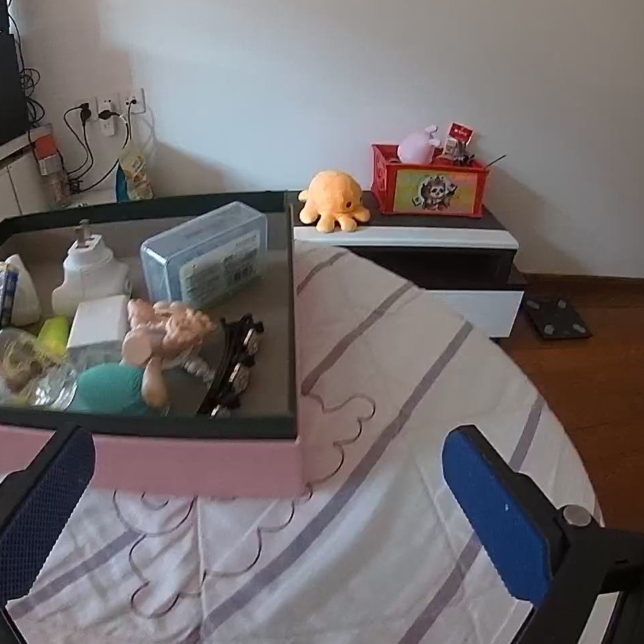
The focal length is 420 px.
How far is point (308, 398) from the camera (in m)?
0.228
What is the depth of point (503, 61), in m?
1.013
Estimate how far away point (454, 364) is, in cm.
23.7
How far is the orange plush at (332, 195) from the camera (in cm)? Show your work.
Actual size ≈ 16.5 cm
Edge pixels: (331, 169), (335, 230)
Apparent size = √((335 − 331)² + (230 − 169)²) = 61 px
Depth = focal length × actual size / apparent size = 420 × 16.5 / 61 = 113.6 cm
